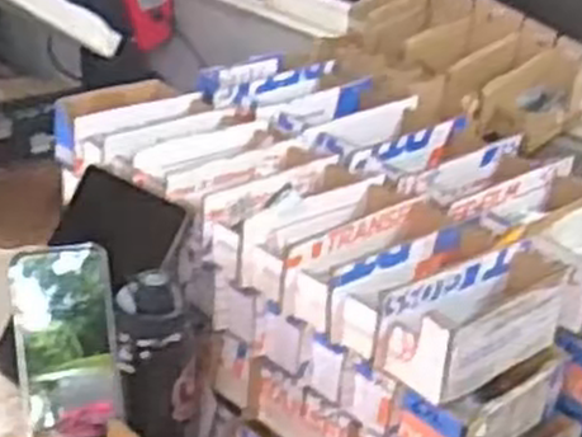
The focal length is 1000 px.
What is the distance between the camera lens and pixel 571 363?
0.939 metres

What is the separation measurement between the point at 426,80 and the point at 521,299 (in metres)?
0.574

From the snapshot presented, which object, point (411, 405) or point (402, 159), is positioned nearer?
point (411, 405)

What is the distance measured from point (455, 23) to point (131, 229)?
609 mm

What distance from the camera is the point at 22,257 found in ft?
2.839

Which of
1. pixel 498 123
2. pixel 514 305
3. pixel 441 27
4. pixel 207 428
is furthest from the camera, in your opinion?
pixel 441 27

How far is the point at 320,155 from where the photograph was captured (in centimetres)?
112.8

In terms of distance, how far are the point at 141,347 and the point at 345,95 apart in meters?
0.494

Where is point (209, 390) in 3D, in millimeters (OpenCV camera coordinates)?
(-88, 186, 1084)

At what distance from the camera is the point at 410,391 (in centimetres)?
85.0

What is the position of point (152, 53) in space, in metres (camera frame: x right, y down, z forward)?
(-0.292, -0.347, 2.118)

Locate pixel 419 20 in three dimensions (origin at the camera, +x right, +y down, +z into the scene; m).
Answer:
(0.186, -0.286, 1.462)

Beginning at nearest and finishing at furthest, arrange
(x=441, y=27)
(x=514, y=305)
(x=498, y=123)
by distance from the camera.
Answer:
(x=514, y=305) → (x=498, y=123) → (x=441, y=27)

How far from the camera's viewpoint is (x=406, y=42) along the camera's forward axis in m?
1.399

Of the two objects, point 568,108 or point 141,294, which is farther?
point 568,108

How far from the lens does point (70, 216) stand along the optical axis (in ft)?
3.679

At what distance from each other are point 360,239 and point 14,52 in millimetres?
1909

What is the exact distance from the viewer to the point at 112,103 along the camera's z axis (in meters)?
1.252

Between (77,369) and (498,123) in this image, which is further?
(498,123)

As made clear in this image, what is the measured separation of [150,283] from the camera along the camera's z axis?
91.3 centimetres

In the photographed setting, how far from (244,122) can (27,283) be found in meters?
0.419

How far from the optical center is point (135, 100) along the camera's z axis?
1260 mm

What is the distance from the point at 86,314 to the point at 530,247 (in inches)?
16.16
